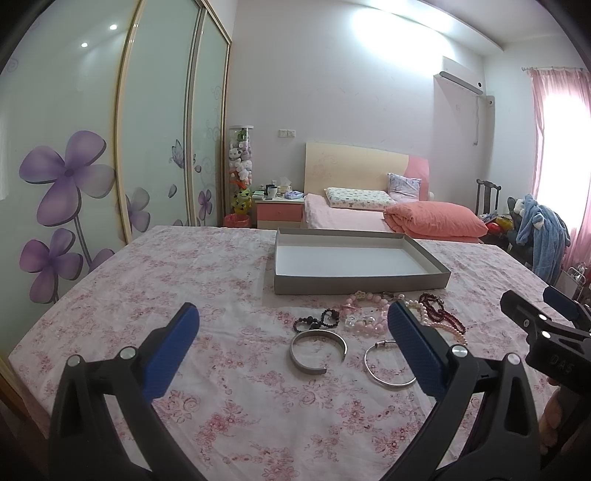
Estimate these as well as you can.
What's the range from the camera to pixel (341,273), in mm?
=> 408 millimetres
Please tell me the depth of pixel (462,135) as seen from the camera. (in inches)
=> 84.0 inches
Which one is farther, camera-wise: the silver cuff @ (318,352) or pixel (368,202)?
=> pixel (368,202)
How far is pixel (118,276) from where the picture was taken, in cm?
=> 33.4 centimetres
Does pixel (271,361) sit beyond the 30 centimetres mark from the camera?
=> no
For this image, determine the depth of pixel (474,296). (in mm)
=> 329 millimetres
